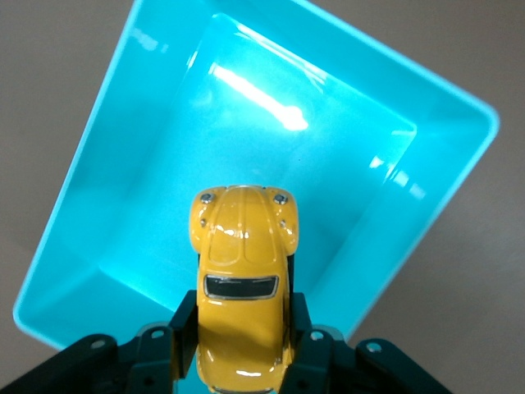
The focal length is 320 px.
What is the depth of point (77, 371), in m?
0.096
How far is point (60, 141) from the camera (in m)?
0.328
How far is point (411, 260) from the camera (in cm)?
32.6
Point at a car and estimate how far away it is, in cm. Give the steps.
Location: (244, 280)
Opposite edges: (197, 289), (290, 289)
Size in the image = 290 - 197 = 93 px
True size ≈ 3.9 cm
Depth = focal length · true size / size in the image = 320 · 3.9 / 93 = 13.4 cm
